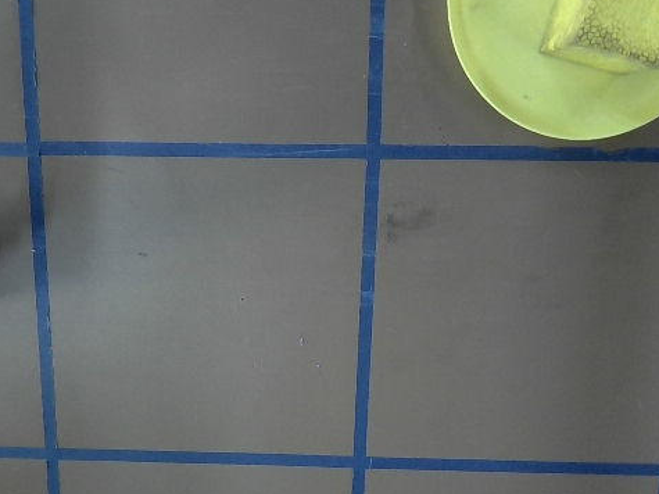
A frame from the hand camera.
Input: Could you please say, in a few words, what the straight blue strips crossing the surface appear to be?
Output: Blue tape lines
Input: What's the depth of point (457, 219) in this frame? Measure in millimeters. Format: JSON
Output: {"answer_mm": 473}
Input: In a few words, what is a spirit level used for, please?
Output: Checking a surface is level
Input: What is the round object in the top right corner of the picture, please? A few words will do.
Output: A yellow plate
Input: The yellow block near (620, 9) nearer to the lens than the yellow plate near (507, 43)? Format: JSON
Output: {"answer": true}
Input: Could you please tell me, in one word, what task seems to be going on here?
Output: Sorting
Input: Tell me if point (2, 468) is beyond 1000 mm from the camera. Format: JSON
Output: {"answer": false}
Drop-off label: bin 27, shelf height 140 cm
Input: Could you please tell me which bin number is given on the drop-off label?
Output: The drop-off label gives bin 27.
